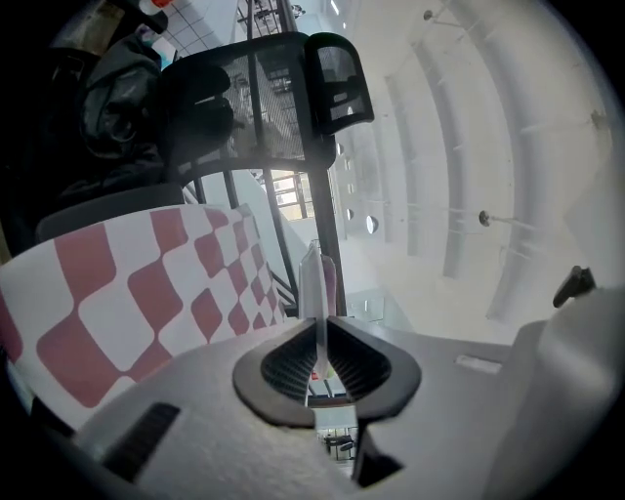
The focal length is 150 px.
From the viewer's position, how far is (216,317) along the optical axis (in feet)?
0.894

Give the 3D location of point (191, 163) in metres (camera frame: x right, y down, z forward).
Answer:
(-0.363, -0.248, 0.321)

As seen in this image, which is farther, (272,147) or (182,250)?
(272,147)

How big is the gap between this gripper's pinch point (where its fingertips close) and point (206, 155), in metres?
0.510

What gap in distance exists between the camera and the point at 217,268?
0.309m

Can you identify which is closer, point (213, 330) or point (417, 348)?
point (417, 348)

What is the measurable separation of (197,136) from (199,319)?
1.583 feet

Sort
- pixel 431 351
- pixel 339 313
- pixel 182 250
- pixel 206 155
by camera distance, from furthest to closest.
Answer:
pixel 339 313
pixel 206 155
pixel 182 250
pixel 431 351

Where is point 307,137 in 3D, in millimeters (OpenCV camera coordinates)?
(-26, -337, 385)

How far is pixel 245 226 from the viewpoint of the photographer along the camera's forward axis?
46.6 centimetres

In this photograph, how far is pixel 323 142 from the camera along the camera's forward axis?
1.318 ft

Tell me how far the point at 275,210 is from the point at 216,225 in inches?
13.59

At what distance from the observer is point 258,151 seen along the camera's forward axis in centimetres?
37.4

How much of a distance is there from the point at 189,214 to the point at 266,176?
16.86 inches

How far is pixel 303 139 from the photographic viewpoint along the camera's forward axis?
15.19 inches

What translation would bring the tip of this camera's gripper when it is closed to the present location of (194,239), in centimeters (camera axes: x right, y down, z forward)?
(-25.4, -7.1, 14.1)

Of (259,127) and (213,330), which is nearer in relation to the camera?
(213,330)

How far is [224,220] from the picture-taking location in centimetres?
35.8

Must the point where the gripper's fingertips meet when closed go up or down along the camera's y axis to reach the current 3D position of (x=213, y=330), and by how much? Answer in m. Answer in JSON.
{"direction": "down", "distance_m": 0.122}

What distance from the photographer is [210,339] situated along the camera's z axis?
238 mm

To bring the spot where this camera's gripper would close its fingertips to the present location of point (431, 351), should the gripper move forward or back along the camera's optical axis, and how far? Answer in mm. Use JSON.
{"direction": "back", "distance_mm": 59}

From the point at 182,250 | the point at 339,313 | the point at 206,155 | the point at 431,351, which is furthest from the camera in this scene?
the point at 339,313

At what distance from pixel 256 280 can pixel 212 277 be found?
214 millimetres

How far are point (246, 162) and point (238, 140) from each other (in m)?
0.072

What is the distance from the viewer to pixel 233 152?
0.355 m

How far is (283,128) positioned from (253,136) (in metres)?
0.092

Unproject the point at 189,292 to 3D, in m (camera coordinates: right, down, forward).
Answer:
(-0.234, 0.083, 0.219)
